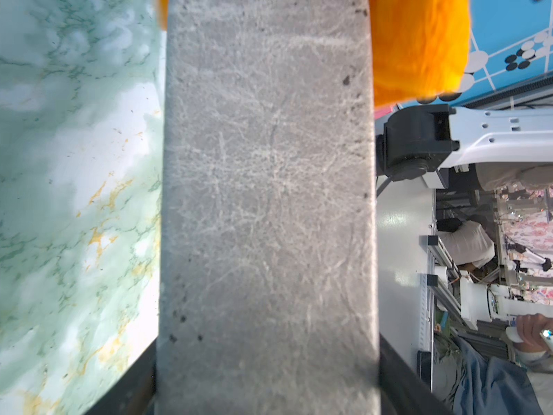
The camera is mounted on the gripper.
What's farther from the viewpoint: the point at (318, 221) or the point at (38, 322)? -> the point at (38, 322)
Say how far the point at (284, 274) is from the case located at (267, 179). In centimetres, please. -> 2.6 cm
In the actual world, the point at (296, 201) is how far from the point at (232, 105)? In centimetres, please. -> 3.2 cm
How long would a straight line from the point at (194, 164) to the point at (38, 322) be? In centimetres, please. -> 16.6 cm
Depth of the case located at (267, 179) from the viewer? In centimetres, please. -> 6.6 cm
